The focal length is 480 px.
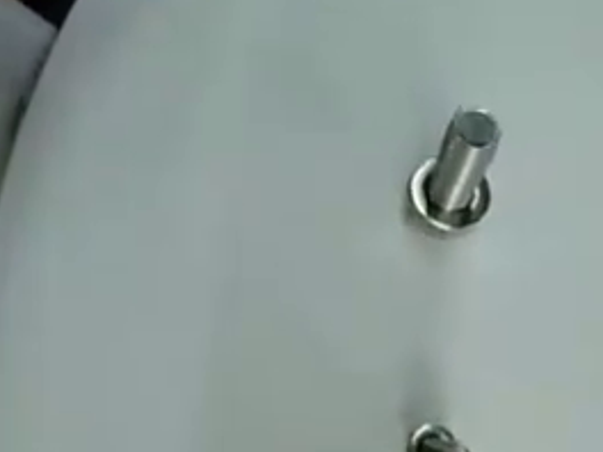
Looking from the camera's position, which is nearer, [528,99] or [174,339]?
[174,339]

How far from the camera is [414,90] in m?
0.243

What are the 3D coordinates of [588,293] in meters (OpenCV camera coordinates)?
(0.131, 0.028, 0.194)

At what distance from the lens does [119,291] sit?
0.713 feet

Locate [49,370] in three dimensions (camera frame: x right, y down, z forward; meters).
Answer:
(-0.126, 0.063, 0.207)

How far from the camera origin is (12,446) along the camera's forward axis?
195 millimetres

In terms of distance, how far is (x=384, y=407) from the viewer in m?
0.185

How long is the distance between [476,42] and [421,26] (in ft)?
0.108

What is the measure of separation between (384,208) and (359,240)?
0.019 meters

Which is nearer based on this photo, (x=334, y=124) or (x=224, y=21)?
(x=334, y=124)

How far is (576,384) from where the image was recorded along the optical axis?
178 millimetres

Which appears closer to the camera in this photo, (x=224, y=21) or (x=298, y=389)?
(x=298, y=389)

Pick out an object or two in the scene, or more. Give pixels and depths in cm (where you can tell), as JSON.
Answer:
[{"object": "small upright steel bolt", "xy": [437, 446]}, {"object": "large upright steel bolt", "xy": [453, 167], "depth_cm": 17.1}]

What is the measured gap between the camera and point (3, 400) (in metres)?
0.204

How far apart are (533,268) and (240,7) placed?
0.742ft

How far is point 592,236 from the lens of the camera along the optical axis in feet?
0.669

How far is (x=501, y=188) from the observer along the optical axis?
21.7 cm

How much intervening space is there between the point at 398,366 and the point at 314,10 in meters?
0.209
